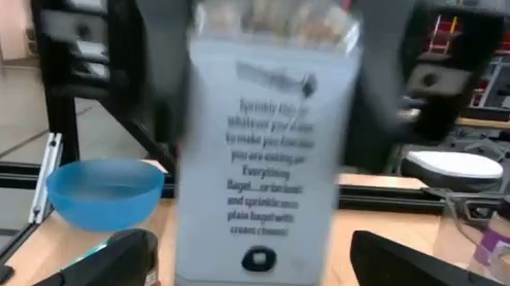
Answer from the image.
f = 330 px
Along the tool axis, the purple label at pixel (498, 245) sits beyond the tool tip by 0.254 metres.
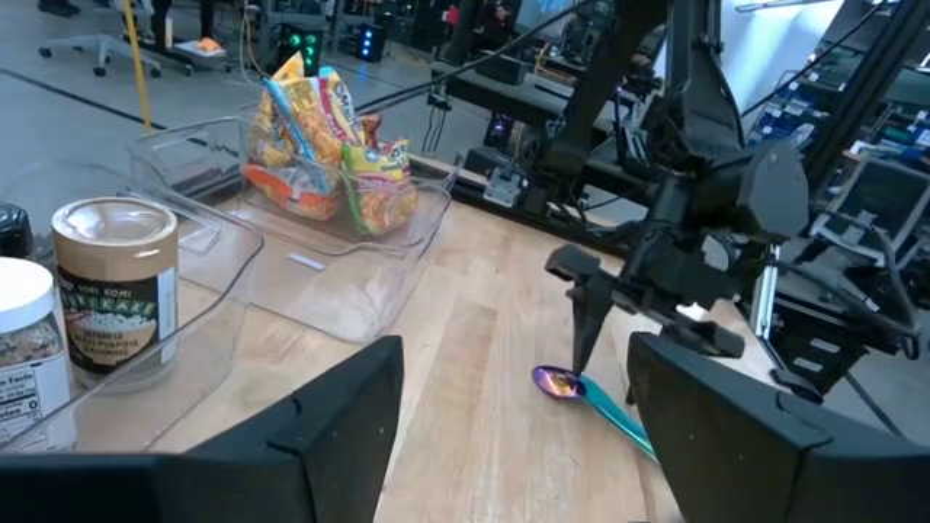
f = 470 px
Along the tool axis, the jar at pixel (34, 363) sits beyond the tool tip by 0.090 metres.
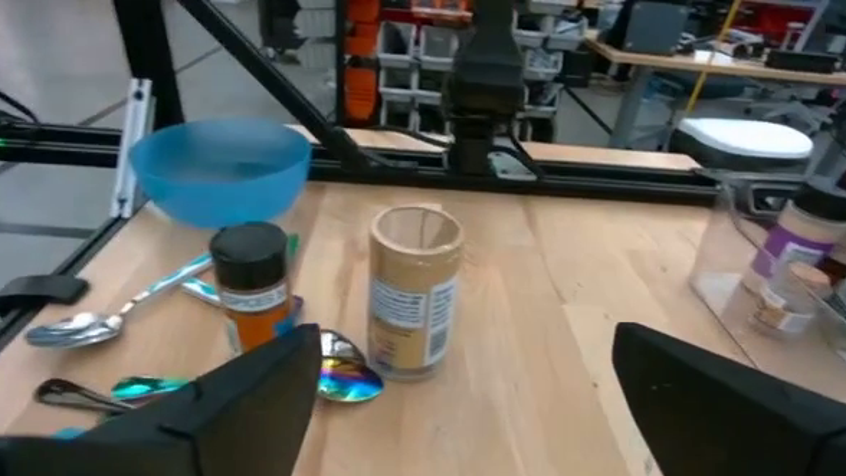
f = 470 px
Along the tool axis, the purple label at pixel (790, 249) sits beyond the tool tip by 0.273 metres.
